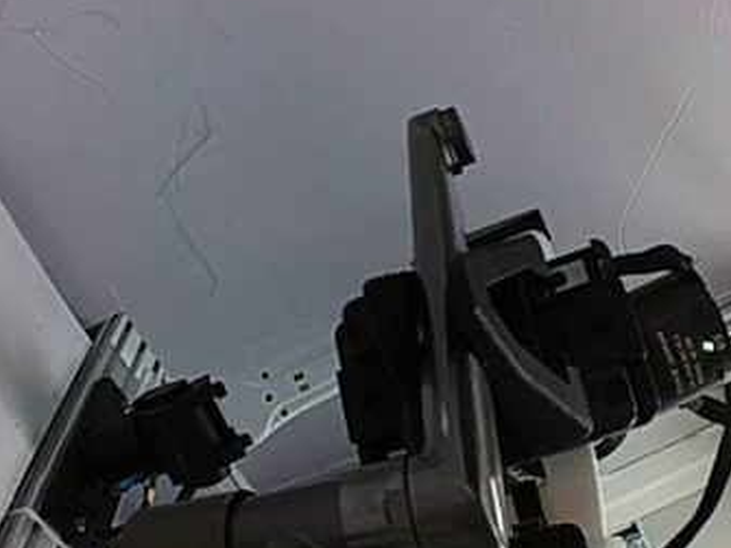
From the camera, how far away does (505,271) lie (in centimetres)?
20.5

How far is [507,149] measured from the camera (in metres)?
0.708

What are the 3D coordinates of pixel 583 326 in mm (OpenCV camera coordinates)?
(70, 17, 231)

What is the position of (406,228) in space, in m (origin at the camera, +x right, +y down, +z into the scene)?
(0.041, -0.045, 0.737)

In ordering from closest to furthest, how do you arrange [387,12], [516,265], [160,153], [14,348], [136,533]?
1. [136,533]
2. [516,265]
3. [14,348]
4. [387,12]
5. [160,153]

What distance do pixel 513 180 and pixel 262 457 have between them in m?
0.436

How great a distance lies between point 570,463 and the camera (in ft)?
0.777

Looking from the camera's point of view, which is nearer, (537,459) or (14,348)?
(537,459)

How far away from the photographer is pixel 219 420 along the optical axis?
58.3cm

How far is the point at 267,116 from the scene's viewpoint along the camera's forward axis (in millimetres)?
686

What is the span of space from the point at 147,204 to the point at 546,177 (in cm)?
39.8

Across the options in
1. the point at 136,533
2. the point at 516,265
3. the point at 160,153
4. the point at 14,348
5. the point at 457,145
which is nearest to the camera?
the point at 136,533

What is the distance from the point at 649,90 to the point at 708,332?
0.476m

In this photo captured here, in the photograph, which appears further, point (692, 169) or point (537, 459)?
point (692, 169)

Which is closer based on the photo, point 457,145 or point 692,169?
point 457,145

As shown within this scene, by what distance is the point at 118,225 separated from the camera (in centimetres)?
72.2

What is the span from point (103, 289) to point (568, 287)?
2.002ft

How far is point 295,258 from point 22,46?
345mm

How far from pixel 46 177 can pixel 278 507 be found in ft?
2.090

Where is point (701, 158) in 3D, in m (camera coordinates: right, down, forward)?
(0.354, -0.118, 0.722)

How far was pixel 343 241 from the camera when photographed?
2.433 feet

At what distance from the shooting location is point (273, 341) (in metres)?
0.787

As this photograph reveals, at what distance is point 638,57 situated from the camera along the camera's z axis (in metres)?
0.674
